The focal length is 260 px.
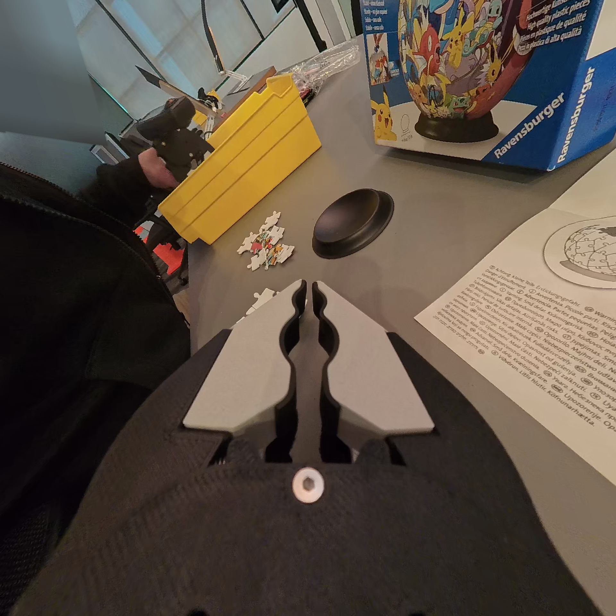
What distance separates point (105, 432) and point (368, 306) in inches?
9.83

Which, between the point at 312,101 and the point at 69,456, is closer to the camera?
the point at 69,456

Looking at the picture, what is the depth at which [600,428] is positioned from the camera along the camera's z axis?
0.328 feet

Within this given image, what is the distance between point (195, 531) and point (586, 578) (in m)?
0.128

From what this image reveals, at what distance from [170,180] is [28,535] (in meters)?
0.474

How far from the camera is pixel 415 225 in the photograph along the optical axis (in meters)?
0.215

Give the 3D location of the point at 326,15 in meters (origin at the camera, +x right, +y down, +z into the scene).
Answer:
(0.272, -4.241, 3.748)

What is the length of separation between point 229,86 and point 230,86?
0.53 inches

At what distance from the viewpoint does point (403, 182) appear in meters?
0.256

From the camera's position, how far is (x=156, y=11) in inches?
133.39

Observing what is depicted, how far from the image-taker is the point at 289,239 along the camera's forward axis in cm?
32.6

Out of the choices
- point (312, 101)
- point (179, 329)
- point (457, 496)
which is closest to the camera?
point (457, 496)

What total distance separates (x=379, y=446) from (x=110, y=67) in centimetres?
547.9

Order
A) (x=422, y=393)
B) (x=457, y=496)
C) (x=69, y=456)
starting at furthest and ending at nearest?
(x=69, y=456) > (x=422, y=393) > (x=457, y=496)

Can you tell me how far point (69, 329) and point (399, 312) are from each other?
271 mm

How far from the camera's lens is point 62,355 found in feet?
0.695

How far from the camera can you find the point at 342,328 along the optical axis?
97 millimetres

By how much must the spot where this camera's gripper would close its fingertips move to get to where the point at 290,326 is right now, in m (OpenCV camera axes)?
(-0.007, 0.022, -0.052)

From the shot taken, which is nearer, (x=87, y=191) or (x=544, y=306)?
(x=544, y=306)

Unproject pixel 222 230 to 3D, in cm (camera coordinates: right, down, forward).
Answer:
(-15.7, -14.2, 47.2)

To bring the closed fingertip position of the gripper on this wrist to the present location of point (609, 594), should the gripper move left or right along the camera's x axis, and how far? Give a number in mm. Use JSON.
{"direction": "right", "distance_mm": 94}

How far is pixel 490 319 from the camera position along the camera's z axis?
0.470 feet

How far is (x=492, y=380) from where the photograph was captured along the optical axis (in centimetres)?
12.8

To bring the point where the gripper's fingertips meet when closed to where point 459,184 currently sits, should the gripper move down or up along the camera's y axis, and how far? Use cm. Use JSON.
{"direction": "up", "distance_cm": 8.6}

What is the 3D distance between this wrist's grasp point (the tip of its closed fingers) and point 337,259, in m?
0.106

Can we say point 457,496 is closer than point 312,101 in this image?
Yes

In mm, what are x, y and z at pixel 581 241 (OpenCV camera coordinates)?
(146, -35, 137)
